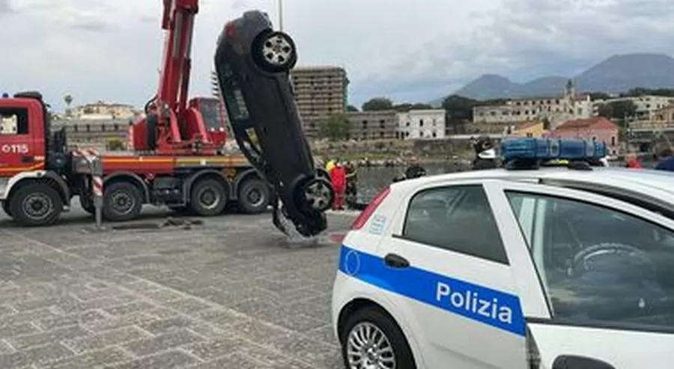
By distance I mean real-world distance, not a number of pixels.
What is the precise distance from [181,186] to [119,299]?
30.6 ft

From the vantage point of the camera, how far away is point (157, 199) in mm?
16906

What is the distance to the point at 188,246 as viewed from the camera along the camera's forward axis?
12.3 meters

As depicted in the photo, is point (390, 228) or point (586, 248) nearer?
point (586, 248)

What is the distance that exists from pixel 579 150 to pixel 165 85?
15139 mm

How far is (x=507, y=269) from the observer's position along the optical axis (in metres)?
3.61

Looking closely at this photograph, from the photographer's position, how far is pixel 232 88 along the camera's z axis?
12.3m

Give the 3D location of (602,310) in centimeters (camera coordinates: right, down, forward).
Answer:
(115, 55, 321)

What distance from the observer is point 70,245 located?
12578 millimetres

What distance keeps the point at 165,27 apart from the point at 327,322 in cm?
1317

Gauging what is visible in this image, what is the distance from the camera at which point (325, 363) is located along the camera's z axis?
5625 millimetres

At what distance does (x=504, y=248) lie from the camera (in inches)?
146

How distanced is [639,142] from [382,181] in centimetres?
1404

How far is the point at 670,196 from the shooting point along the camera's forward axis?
10.5ft

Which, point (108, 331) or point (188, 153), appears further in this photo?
point (188, 153)

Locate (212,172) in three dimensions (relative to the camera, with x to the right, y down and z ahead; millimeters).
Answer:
(-2970, -285, 17562)

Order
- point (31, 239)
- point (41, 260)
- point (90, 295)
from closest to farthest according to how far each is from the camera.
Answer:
point (90, 295)
point (41, 260)
point (31, 239)

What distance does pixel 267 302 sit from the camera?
7816mm

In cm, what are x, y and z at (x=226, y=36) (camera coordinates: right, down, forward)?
(-180, -241, 1200)

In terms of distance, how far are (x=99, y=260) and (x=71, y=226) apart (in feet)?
17.2

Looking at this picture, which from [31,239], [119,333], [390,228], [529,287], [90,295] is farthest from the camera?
[31,239]

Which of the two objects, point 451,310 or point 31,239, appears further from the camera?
point 31,239

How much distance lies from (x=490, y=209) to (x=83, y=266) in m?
7.83
